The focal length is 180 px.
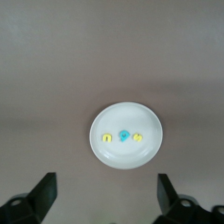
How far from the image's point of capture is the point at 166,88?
0.469 m

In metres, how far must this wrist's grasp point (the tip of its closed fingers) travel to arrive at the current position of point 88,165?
0.394

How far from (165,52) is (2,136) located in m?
0.489

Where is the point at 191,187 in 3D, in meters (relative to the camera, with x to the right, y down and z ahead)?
(0.259, 0.244, 0.567)

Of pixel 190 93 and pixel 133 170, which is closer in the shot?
pixel 190 93

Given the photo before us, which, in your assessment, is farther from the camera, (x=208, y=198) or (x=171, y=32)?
(x=208, y=198)

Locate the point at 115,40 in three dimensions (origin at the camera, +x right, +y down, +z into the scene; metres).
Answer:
(0.008, -0.172, 0.433)

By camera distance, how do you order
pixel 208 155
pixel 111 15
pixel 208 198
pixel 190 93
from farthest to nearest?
pixel 208 198 → pixel 208 155 → pixel 190 93 → pixel 111 15

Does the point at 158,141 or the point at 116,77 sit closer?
the point at 116,77

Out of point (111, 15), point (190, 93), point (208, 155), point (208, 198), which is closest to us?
point (111, 15)

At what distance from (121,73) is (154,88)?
9.6 cm

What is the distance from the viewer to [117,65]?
45.1 centimetres

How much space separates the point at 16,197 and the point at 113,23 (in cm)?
40.7

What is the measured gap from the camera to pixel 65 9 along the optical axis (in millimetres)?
412

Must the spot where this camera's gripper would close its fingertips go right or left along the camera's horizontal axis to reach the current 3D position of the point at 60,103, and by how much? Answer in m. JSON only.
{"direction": "left", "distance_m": 0.133}

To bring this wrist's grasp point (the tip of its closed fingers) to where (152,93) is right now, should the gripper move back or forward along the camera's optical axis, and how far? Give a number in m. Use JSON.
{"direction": "forward", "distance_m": 0.309}

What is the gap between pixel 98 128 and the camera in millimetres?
494

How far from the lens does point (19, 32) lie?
42.7cm

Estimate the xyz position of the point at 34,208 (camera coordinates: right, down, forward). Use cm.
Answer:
(-4.9, 6.1, 11.6)

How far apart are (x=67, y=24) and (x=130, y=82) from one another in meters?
0.203

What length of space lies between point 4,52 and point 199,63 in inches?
18.93

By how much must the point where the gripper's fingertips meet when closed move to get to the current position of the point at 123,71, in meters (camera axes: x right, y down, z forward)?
(0.032, -0.163, 0.292)

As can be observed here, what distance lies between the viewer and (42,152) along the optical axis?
0.526 m

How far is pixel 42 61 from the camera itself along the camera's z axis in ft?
1.468

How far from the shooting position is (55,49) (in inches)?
17.30

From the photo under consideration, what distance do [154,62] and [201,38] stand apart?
12.8 centimetres

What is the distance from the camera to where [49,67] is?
1.484ft
